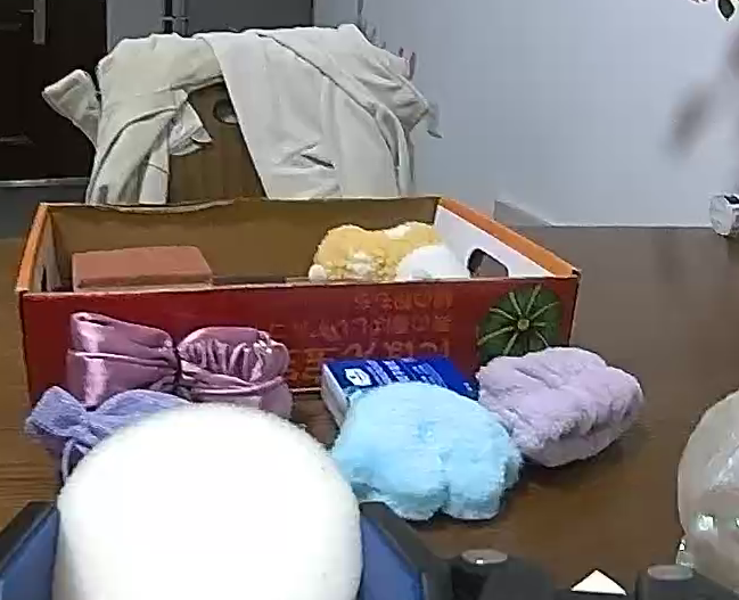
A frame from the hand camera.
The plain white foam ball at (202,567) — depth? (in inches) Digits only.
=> 5
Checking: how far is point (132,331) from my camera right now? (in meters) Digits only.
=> 0.41
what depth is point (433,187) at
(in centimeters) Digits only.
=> 222
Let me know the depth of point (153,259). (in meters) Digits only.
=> 0.61
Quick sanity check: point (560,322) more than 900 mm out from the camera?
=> No.
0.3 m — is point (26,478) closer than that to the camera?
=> No.
